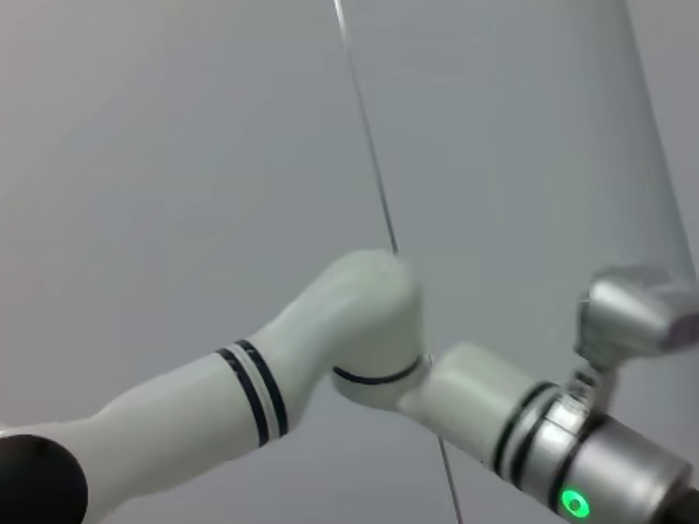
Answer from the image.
Prompt: what is distance of pixel (48, 521) to the camera
(Unit: centimetres) Number only.
Response: 49.9

Prompt: Is distance camera to pixel (337, 128) smaller than 70 cm? Write 1 for yes and 0 for no.
Response: 0

Prompt: Pick the nearer of pixel (686, 128) and pixel (24, 471).
Response: pixel (24, 471)

Prompt: depth from camera for pixel (110, 150)
(Unit: centimetres) Number only.
Response: 91.8

